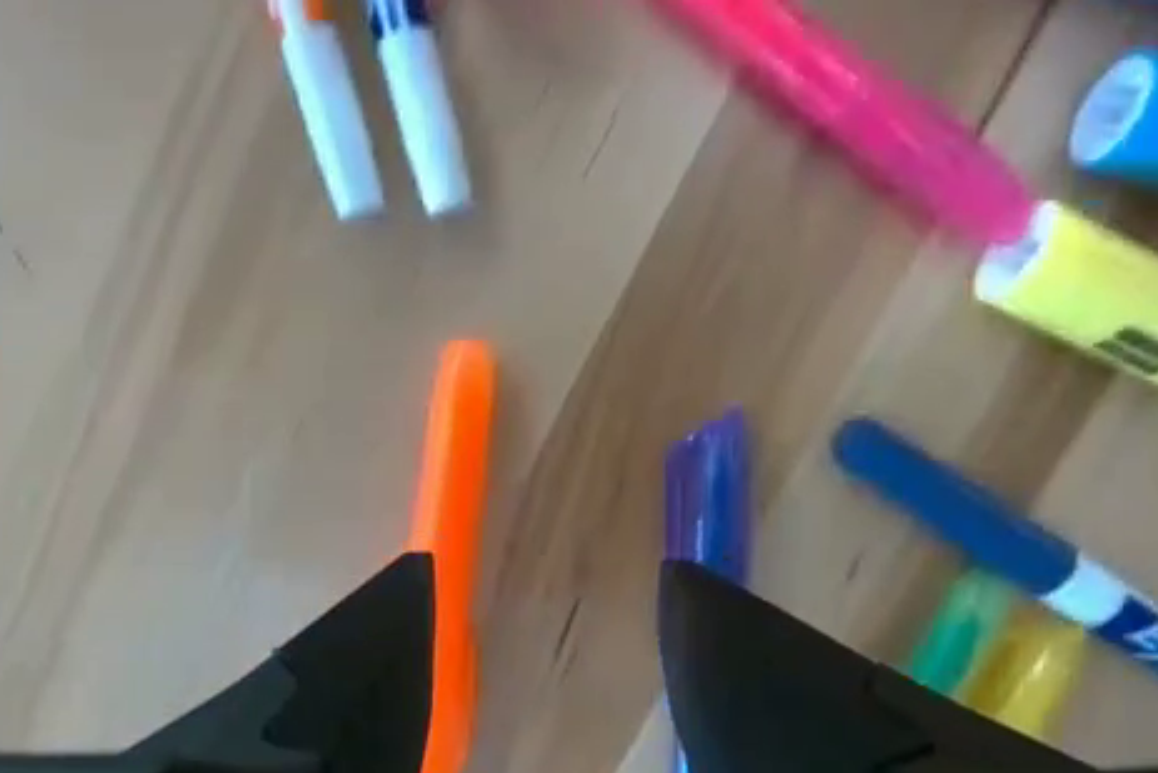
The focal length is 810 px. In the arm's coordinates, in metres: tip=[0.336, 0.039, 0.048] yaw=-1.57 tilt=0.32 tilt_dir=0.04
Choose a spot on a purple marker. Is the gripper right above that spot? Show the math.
Purple marker: pixel (706, 541)
Where the gripper would land: (545, 552)
Error right in the image: about 0.029 m
Error up in the image: about 0.003 m
Image right, in the arm's axes = (cos(yaw), sin(yaw)) = (cos(-1.57), sin(-1.57)) = (0.001, -1.000)
Image up, in the arm's axes = (-sin(yaw), cos(yaw)) = (1.000, 0.001)
Move = error right * image right + error up * image up = 0.029 * (0.001, -1.000) + 0.003 * (1.000, 0.001) = (0.003, -0.029) m
Goal = tip + move = (0.336, 0.039) + (0.003, -0.029) = (0.339, 0.010) m
Distance to move = sqrt(0.003^2 + (-0.029)^2) = 0.029 m
Lined up (within 0.02 m)? 0.029 >= 0.02, so no
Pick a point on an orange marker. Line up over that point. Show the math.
Orange marker: pixel (451, 541)
Where the gripper would land: (545, 552)
Error right in the image: about -0.018 m
Error up in the image: about 0.003 m
Image right, in the arm's axes = (cos(yaw), sin(yaw)) = (cos(-1.57), sin(-1.57)) = (0.001, -1.000)
Image up, in the arm's axes = (-sin(yaw), cos(yaw)) = (1.000, 0.001)
Move = error right * image right + error up * image up = -0.018 * (0.001, -1.000) + 0.003 * (1.000, 0.001) = (0.003, 0.018) m
Goal = tip + move = (0.336, 0.039) + (0.003, 0.018) = (0.339, 0.057) m
Distance to move = sqrt(0.003^2 + 0.018^2) = 0.018 m
Lined up to begin with (within 0.02 m)? 0.018 < 0.02, so yes
